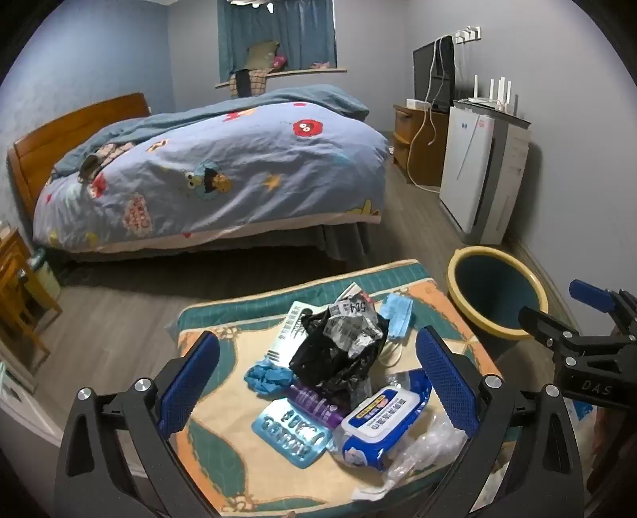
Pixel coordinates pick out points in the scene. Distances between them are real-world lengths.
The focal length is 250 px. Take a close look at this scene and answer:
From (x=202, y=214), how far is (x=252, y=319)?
398 mm

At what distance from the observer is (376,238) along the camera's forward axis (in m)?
1.002

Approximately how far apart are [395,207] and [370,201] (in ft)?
2.421

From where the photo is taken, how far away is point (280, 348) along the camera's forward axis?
36.2 centimetres

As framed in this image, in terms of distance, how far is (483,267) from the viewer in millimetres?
511

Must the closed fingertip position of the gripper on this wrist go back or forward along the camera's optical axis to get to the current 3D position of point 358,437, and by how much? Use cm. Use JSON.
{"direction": "forward", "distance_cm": 8.9}

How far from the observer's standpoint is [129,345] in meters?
0.620

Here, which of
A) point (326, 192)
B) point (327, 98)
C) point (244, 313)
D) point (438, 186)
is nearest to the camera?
point (244, 313)

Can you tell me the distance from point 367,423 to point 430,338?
20.6 cm

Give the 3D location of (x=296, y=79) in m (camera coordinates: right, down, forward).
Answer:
(-0.274, -2.230, 2.350)

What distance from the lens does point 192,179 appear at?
609mm

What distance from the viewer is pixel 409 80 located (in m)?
2.206

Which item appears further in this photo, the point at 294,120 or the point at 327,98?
the point at 327,98

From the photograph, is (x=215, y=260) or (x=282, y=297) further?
(x=215, y=260)

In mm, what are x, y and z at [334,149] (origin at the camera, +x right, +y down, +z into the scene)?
(35, -263, 524)

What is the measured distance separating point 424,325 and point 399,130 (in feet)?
5.191

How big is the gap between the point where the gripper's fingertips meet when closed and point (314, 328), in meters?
0.187

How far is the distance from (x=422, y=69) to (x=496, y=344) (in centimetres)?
185.4

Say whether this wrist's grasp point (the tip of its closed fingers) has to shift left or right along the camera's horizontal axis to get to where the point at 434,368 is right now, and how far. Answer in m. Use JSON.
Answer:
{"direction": "right", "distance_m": 0.050}

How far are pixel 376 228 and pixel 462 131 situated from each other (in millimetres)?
606

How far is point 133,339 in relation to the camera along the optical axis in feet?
2.100

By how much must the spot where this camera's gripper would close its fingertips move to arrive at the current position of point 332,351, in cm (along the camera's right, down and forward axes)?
(1.7, 7.8, 16.9)

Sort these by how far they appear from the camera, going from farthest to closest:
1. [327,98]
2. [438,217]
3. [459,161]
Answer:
[438,217], [459,161], [327,98]

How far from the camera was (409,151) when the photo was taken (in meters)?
1.320

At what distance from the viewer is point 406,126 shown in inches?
52.30

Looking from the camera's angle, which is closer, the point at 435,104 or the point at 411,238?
the point at 411,238

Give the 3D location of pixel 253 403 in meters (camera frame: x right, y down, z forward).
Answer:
(-0.095, 0.204, 0.305)
